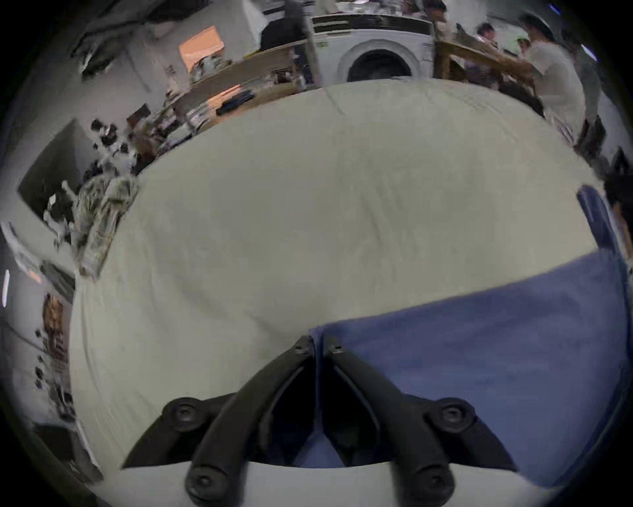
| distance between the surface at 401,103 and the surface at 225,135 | 14.0 inches |
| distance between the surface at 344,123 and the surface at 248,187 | 6.5 inches |
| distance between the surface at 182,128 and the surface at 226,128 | 121.9 inches |
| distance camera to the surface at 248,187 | 7.8 inches |
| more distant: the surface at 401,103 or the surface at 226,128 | the surface at 226,128 |
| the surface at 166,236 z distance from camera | 7.7 inches |
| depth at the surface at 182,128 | 81.6 inches |
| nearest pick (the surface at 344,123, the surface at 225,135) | the surface at 344,123 |
